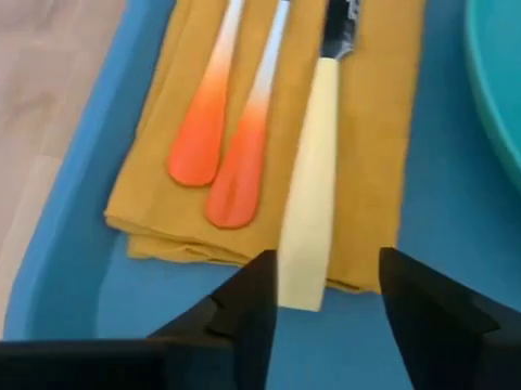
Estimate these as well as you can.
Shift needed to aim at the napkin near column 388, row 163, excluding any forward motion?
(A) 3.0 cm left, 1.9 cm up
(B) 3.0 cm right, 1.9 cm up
B
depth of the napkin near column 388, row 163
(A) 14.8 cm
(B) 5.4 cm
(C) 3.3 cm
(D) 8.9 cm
A
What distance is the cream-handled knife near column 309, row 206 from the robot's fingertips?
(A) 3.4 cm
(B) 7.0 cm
A
